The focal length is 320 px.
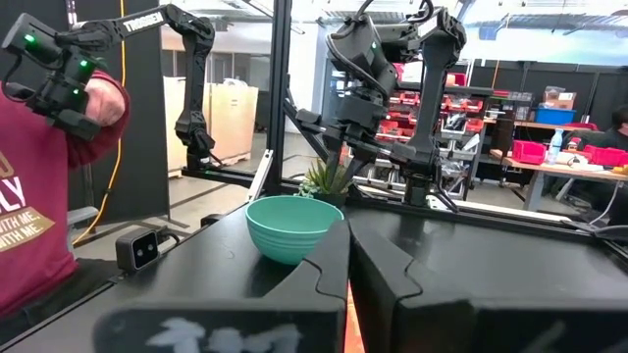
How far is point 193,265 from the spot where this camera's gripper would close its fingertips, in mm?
407

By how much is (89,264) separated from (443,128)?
205.0cm

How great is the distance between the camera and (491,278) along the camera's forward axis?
484 millimetres

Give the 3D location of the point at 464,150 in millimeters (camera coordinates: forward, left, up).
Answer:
(2099, -990, 186)

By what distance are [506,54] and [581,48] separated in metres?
0.829

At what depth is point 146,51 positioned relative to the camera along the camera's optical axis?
2287mm

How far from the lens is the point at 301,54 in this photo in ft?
16.084

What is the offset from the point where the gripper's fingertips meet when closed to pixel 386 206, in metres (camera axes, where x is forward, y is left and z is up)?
(0.643, -0.157, -0.047)

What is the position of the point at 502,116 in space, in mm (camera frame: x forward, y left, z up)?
(2409, -1433, 477)

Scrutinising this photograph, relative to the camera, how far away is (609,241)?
626 mm

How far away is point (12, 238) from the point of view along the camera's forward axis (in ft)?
1.688

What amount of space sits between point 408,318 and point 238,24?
18.009 ft

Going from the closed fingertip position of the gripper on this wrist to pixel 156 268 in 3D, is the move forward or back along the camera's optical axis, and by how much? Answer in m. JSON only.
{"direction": "forward", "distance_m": 0.334}

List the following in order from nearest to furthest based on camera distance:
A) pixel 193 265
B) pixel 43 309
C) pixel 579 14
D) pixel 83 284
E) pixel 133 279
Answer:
pixel 133 279 < pixel 193 265 < pixel 43 309 < pixel 83 284 < pixel 579 14

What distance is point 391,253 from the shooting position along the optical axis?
0.252ft

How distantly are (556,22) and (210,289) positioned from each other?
17.827 ft

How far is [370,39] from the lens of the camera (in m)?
0.426

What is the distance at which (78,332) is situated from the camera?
319 millimetres

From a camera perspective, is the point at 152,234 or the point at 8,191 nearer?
the point at 152,234

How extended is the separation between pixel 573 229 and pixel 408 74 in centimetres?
182.8

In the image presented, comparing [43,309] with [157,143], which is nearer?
[43,309]

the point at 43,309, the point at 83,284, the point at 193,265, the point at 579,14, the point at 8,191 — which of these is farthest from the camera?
the point at 579,14

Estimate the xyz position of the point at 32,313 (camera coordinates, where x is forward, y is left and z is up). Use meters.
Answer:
(0.546, 0.490, -0.234)

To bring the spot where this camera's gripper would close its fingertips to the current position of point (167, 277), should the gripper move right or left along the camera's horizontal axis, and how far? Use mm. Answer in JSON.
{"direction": "left", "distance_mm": 209}

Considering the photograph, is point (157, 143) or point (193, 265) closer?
point (193, 265)

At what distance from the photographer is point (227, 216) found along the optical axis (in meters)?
0.638

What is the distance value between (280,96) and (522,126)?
3670mm
